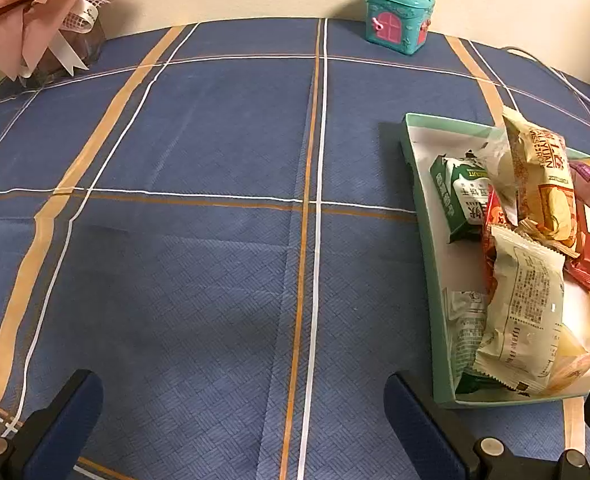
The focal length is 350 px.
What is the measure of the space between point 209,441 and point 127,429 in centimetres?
5.3

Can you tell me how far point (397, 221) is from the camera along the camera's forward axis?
253mm

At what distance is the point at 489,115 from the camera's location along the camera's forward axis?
1.080ft

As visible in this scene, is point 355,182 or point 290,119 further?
point 290,119

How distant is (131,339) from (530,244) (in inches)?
10.27

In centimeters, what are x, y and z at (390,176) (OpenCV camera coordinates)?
(7.9, -5.3, 27.6)

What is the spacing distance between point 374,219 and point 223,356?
0.144 meters

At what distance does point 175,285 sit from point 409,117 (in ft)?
0.765

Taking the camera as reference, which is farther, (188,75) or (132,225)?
(188,75)

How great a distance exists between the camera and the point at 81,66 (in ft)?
1.281

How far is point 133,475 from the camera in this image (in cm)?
15.2

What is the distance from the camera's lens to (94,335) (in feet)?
0.659

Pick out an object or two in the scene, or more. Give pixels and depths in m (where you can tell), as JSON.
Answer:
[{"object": "teal toy house", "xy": [398, 17], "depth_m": 0.362}, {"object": "shallow mint-green box", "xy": [418, 181], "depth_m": 0.238}, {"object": "pink bouquet", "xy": [28, 0]}, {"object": "white packet", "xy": [520, 306], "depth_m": 0.159}]

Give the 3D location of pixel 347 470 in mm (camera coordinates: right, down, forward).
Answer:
(34, 124, 160)

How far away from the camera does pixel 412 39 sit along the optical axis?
383 mm

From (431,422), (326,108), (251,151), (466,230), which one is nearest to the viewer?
(431,422)

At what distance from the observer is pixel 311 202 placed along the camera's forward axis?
0.262 metres

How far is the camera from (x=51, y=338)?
197mm
